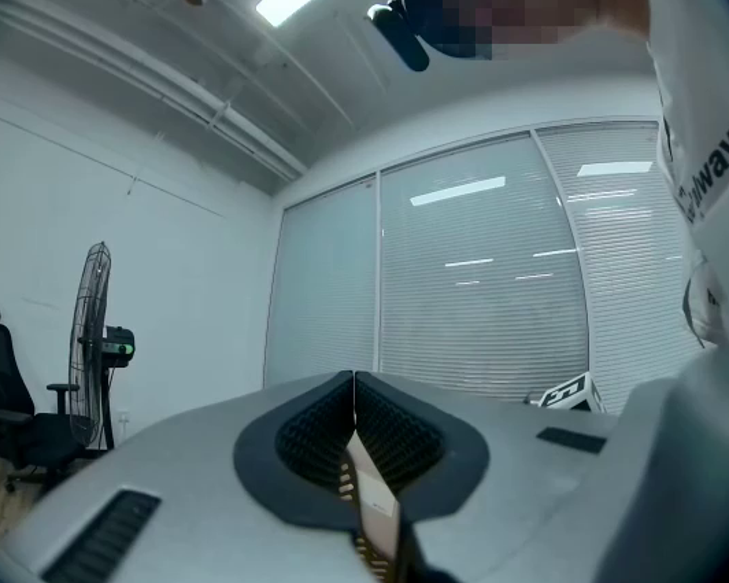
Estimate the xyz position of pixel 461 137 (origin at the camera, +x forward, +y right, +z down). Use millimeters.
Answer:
(1170, 706, -1076)

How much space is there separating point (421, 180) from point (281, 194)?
1633 mm

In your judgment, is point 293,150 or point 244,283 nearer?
point 244,283

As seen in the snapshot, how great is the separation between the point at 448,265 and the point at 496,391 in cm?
71.5

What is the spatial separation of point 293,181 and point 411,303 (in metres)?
1.884

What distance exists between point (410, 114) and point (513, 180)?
1108mm

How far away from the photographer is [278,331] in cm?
174.6

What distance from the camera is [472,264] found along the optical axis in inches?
42.11

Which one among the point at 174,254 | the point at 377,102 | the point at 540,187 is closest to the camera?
the point at 540,187

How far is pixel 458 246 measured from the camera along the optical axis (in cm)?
112.1

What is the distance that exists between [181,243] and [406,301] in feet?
6.095

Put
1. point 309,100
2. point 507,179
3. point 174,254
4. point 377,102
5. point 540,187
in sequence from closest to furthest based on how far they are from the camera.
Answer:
1. point 540,187
2. point 507,179
3. point 174,254
4. point 377,102
5. point 309,100

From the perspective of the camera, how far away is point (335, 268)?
1540 millimetres

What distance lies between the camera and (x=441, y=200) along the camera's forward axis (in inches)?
47.43

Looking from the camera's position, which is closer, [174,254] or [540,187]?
[540,187]

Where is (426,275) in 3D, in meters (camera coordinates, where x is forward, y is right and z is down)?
(1.189, 0.367, -0.093)

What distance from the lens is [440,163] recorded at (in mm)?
1241

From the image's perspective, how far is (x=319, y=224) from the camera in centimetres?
171.7

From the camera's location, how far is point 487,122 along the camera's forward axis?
1081mm

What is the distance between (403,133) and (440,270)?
4.023 feet

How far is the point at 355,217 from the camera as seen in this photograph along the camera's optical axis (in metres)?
1.530

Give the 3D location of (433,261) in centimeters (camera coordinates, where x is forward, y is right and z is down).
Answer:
(117.9, 40.9, -17.4)

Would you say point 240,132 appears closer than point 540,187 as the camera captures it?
No
